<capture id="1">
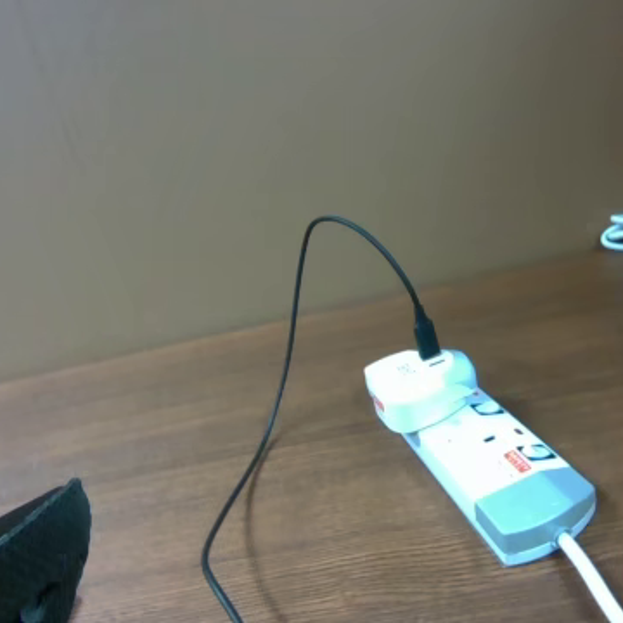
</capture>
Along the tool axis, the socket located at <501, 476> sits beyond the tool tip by 177 millimetres.
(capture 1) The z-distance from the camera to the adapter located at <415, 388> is 365 millimetres.
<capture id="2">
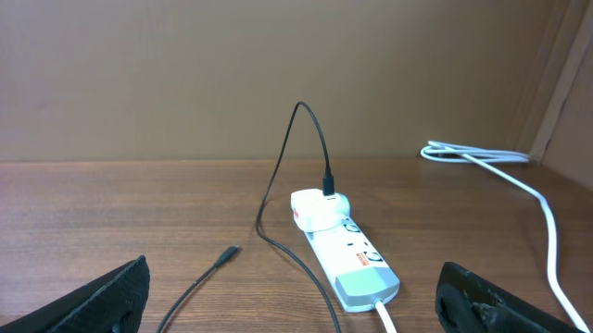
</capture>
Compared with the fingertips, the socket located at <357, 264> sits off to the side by 67 millimetres to the right.
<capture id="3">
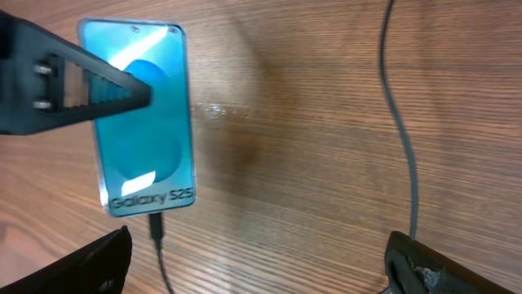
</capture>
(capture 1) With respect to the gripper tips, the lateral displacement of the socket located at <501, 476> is 79 millimetres to the right.
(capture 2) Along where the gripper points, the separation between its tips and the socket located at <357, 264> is 176 millimetres.
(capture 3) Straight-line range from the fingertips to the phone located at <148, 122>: 140 millimetres.
